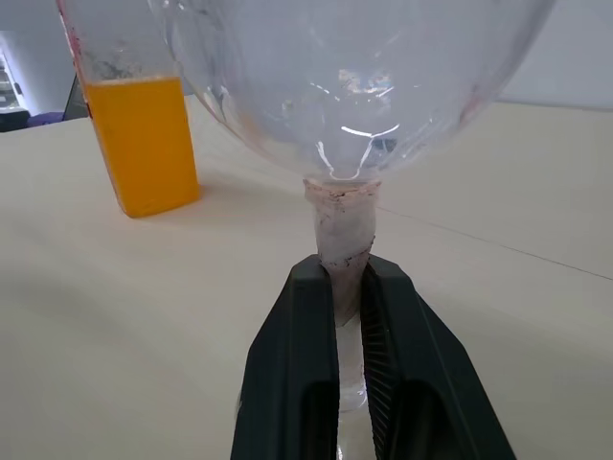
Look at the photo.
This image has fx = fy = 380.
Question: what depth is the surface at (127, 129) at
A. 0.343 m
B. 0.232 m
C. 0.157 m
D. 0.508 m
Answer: B.

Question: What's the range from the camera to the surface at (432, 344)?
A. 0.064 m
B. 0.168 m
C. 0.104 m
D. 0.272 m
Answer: A.

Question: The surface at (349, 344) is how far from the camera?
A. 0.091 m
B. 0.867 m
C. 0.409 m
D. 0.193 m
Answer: A.

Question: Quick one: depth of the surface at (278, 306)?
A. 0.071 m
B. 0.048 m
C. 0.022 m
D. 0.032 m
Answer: A.

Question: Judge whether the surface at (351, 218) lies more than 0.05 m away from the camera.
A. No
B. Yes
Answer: B.

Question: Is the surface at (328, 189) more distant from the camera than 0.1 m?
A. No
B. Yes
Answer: A.

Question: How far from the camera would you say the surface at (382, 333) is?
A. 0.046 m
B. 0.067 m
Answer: B.

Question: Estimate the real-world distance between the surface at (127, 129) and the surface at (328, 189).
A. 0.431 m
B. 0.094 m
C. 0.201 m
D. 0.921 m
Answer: C.

